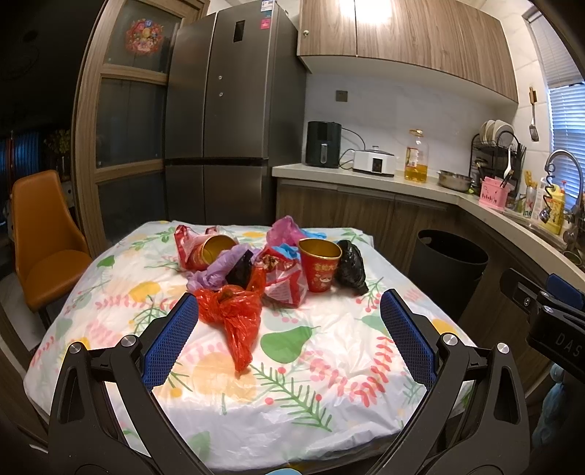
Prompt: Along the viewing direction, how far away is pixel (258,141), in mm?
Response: 983 mm

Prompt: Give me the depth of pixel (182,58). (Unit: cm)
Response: 92.6 cm

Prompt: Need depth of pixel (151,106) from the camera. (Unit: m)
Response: 1.058 m

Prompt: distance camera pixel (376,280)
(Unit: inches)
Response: 17.7 in

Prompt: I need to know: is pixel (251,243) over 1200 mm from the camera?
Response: no

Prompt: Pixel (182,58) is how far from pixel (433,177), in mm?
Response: 1880 mm

